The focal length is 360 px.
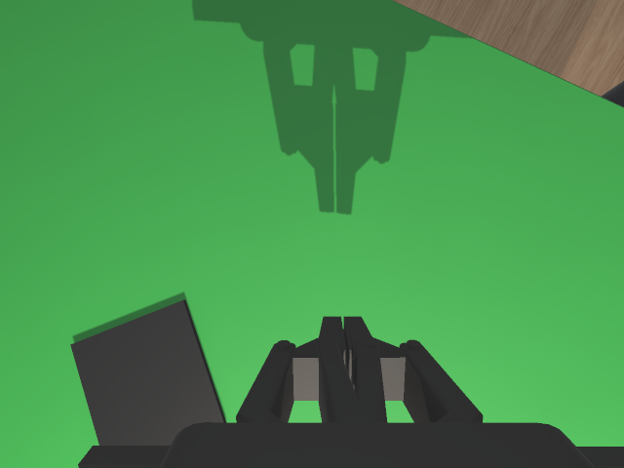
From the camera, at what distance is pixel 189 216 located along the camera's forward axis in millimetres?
208

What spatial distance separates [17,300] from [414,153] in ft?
0.818

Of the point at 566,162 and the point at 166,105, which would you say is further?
the point at 166,105

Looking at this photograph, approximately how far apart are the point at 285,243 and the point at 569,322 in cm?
15.4

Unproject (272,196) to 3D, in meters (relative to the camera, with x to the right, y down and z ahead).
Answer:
(-0.023, -0.022, 0.204)

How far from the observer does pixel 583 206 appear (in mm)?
188

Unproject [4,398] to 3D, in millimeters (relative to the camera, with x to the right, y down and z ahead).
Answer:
(-180, 96, 208)

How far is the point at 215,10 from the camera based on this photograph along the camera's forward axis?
21.9 cm

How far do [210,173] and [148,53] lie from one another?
0.287 ft

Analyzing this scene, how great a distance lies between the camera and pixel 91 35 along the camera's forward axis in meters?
0.226

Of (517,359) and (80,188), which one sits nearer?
(517,359)

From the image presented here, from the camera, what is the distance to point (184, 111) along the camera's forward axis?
214 millimetres

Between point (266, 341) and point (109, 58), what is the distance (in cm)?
19.9

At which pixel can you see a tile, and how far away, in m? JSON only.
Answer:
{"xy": [146, 379], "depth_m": 0.198}

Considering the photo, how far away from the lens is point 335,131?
8.04 inches

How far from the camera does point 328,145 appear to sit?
20.4 centimetres

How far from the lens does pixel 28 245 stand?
216mm

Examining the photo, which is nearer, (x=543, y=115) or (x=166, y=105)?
(x=543, y=115)
